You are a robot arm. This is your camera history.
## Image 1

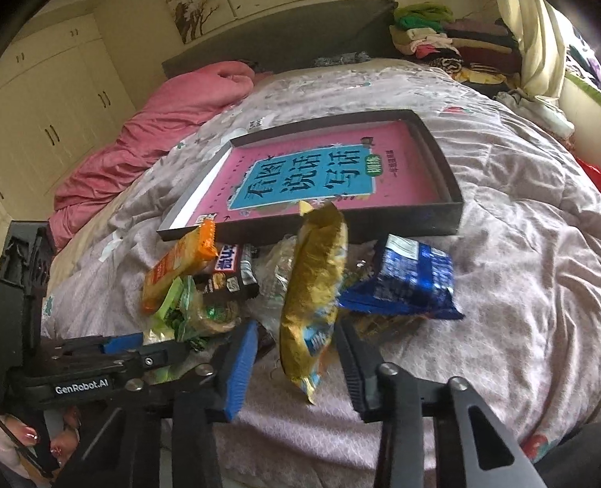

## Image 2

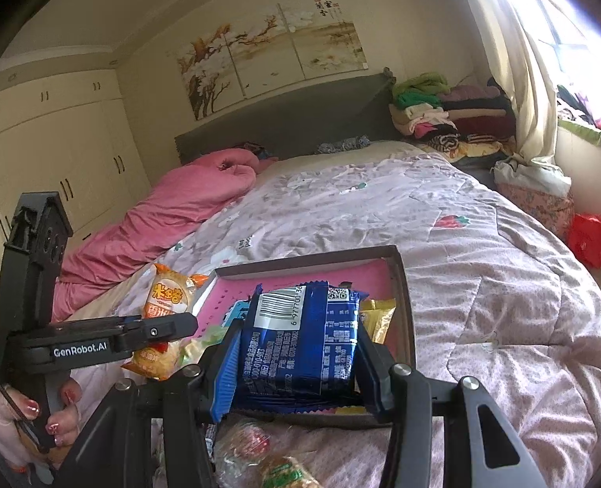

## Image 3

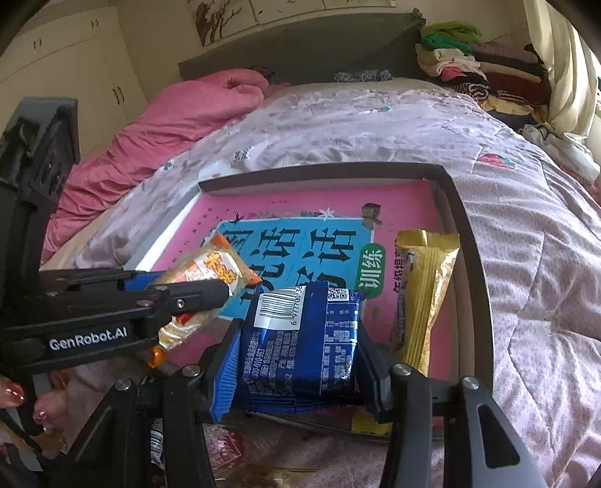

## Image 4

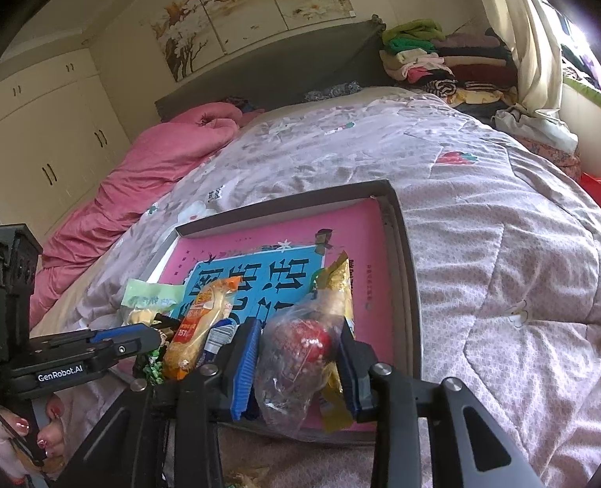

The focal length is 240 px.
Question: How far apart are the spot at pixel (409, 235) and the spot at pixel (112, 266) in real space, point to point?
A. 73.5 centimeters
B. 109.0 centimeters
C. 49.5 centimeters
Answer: C

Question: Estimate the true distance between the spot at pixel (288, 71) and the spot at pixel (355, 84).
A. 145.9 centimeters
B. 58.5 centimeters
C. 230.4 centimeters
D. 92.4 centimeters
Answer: B

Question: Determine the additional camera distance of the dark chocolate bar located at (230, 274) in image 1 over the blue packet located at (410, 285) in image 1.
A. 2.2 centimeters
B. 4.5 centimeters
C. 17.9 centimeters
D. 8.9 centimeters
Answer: B

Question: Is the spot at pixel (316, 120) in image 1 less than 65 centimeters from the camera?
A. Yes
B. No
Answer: A

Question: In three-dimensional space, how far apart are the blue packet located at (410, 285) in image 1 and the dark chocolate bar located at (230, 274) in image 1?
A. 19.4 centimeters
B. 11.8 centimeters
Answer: B

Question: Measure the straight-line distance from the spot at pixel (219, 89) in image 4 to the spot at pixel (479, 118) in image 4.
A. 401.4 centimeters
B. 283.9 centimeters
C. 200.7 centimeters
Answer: C

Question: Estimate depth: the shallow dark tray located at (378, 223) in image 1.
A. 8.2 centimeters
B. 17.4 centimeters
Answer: B

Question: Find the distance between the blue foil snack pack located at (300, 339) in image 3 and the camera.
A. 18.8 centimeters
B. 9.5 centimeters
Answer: B

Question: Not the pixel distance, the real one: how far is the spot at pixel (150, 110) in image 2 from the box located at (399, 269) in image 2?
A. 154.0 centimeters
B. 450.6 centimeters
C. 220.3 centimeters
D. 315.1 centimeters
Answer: D

